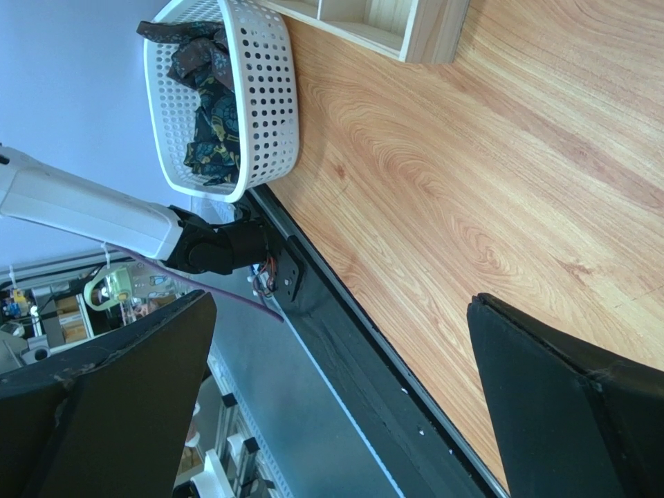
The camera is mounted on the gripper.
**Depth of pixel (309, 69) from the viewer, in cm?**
Around 48.8 centimetres.

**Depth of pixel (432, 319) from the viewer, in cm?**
Around 40.8 centimetres.

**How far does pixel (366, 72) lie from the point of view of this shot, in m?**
Around 0.413 metres.

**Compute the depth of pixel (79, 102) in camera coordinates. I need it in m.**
Around 0.698 metres.

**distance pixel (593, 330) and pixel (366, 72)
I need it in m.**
Around 0.287 metres.

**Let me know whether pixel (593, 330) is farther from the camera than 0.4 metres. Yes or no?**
No.

